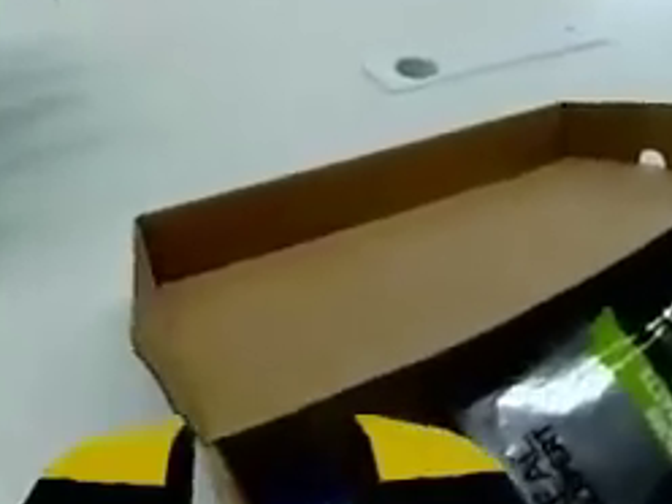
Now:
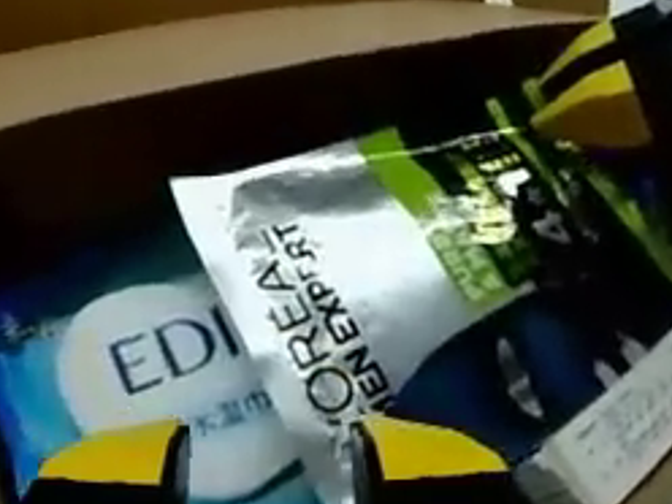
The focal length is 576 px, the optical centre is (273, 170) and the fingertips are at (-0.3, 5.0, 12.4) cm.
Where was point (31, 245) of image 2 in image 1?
[312, 466]
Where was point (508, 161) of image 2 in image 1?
out of view
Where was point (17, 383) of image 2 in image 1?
out of view
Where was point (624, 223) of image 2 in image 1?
out of view
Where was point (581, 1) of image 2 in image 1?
out of view
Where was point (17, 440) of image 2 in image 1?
out of view
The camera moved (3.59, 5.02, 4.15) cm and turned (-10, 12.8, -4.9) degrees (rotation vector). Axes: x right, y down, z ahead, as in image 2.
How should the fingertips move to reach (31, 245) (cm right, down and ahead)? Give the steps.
In image 1: (312, 466)
Lens distortion: too large to triangulate
Depth by eye ≈ 16.3 cm
Right of the camera ≈ -7.4 cm
Down from the camera ≈ 2.3 cm
Offset = (right, down, depth) - fingertips = (-7.4, 2.3, 16.3) - (-0.3, 5.0, 12.4) = (-7.1, -2.7, 3.9) cm
Between the fingers? no
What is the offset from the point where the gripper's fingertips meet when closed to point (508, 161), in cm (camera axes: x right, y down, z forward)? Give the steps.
In image 1: out of view, so can't triangulate
Depth by eye ≈ 19.3 cm
Right of the camera ≈ 8.3 cm
Down from the camera ≈ -0.3 cm
Offset = (right, down, depth) - fingertips = (8.3, -0.3, 19.3) - (-0.3, 5.0, 12.4) = (8.6, -5.3, 6.9) cm
Between the fingers? no
